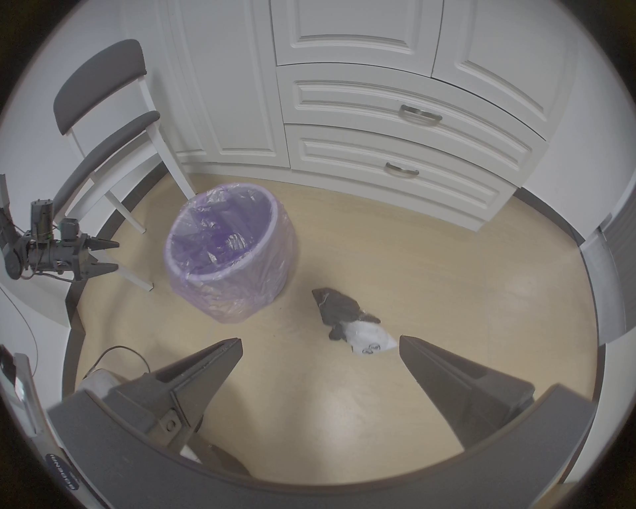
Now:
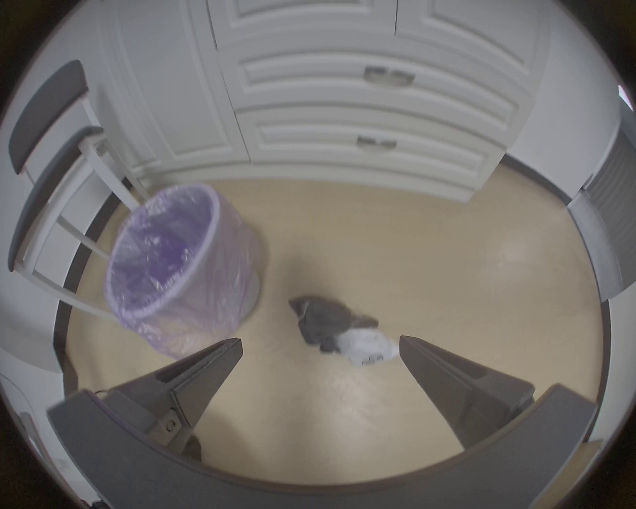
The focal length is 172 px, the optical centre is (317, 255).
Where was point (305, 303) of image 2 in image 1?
[326, 293]
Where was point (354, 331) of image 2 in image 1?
[360, 322]
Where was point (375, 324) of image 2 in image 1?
[377, 321]
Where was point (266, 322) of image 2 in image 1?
[288, 307]
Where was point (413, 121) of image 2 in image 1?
[436, 157]
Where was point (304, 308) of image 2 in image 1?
[324, 297]
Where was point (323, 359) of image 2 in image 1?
[330, 344]
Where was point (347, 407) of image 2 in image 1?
[343, 389]
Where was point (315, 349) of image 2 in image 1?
[326, 334]
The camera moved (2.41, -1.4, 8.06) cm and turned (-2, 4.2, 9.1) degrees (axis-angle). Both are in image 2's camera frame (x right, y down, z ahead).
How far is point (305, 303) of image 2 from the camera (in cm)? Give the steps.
Same point in image 1: (326, 293)
Lens distortion: small
With the camera's turn undone = (326, 293) rotated by (2, -4.2, -9.1) degrees = (319, 286)
Disparity in y = 286 - 303 = -17 px
Pixels from centre = 286 - 255 = 31 px
Depth = (focal length * move down - pixels from centre * move ahead) / disparity = (172 * (-1.4) - 31 * 8.06) / (-17) = (-240.8 - 249.86) / (-17) = -490.66 / (-17) = 28.9 cm
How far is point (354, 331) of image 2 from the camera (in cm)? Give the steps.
Same point in image 1: (360, 322)
Lens distortion: small
With the camera's turn undone = (360, 322) rotated by (2, -4.2, -9.1) degrees = (356, 308)
Disparity in y = 308 - 331 = -23 px
Pixels from centre = 308 - 255 = 53 px
Depth = (focal length * move down - pixels from centre * move ahead) / disparity = (172 * (-1.4) - 53 * 8.06) / (-23) = (-240.8 - 427.18) / (-23) = -667.98 / (-23) = 29.0 cm
